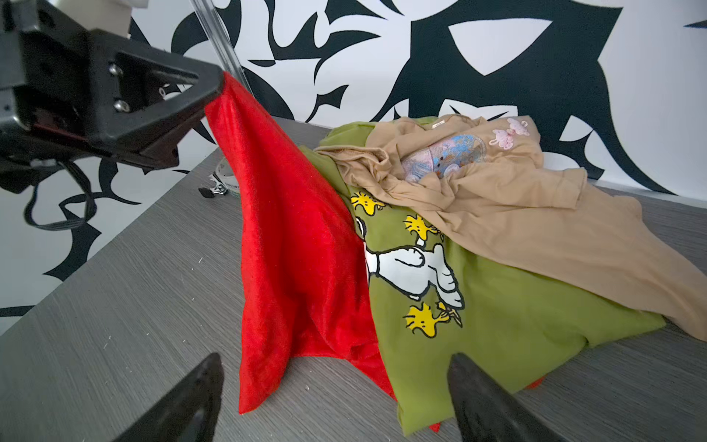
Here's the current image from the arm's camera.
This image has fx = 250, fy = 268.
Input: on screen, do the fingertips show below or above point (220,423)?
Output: The fingertips appear above point (220,423) in the image.
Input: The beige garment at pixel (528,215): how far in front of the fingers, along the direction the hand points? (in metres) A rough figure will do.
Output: I'd say 0.18 m.
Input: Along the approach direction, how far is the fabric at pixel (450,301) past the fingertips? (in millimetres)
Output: Looks like 118 mm.
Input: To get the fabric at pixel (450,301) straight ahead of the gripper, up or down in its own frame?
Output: Move down.
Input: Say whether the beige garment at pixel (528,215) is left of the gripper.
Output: nope
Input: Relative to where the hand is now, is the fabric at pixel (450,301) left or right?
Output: Right!
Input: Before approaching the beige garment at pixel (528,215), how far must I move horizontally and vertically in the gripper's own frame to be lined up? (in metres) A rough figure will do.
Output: You'd move 0.22 m right and 0.03 m down.
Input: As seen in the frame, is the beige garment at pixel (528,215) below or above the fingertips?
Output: In the frame, the beige garment at pixel (528,215) is above the fingertips.
